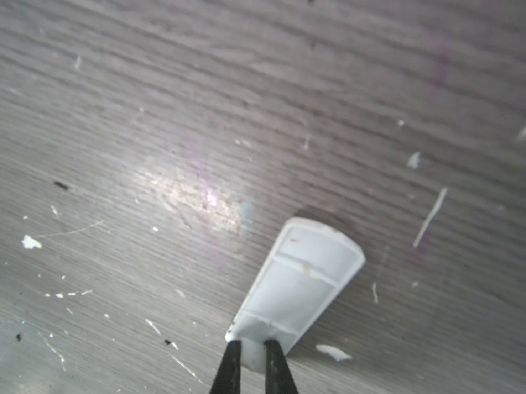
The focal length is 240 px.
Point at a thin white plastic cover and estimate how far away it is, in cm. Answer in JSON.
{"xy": [314, 260], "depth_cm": 7.3}
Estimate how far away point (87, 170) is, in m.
0.084
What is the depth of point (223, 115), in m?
0.065
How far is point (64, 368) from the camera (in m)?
0.150
